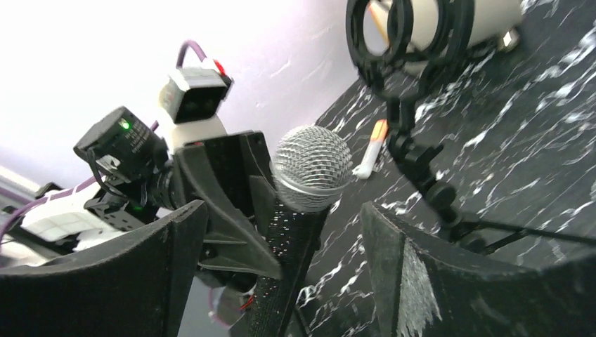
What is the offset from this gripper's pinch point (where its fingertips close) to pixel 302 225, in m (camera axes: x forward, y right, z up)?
(0.050, 0.010, -0.017)

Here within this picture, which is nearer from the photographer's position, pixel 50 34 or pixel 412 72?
pixel 412 72

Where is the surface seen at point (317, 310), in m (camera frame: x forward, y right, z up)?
(0.415, 0.026, -0.190)

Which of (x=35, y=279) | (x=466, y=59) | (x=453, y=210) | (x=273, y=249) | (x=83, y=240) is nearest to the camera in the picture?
(x=35, y=279)

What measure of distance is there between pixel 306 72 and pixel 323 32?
0.314ft

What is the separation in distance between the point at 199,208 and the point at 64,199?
0.366 m

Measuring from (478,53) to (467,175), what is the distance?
255 millimetres

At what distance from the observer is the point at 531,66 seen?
1.396ft

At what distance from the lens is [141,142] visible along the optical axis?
28.4 centimetres

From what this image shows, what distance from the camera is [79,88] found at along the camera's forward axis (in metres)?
0.583

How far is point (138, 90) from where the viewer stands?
2.026 ft

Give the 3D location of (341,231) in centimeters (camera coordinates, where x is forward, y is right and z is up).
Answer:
(47.5, 6.6, -9.3)

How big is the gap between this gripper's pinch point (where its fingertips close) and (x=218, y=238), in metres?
0.105

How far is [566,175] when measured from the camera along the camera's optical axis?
314 mm

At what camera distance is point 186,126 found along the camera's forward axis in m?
0.260

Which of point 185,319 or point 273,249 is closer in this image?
point 273,249

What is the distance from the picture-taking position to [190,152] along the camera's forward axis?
23.3 centimetres

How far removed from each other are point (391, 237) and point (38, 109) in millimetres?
721

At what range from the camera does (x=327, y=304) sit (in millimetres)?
410

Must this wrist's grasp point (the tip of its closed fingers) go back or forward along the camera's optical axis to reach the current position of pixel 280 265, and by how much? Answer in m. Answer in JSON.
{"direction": "forward", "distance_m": 0.065}

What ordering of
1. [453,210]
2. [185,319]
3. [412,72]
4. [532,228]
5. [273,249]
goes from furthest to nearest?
[185,319] → [532,228] → [453,210] → [273,249] → [412,72]

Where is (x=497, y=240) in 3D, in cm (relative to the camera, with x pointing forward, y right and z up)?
(32.0, 21.1, -7.3)

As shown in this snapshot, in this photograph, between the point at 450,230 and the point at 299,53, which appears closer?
the point at 450,230

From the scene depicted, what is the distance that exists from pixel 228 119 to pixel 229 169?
1.491 feet

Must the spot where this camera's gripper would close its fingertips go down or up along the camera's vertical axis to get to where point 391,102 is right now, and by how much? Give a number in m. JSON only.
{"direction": "up", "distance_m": 0.065}

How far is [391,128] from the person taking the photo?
8.56 inches

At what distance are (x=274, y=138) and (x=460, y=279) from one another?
0.699 m
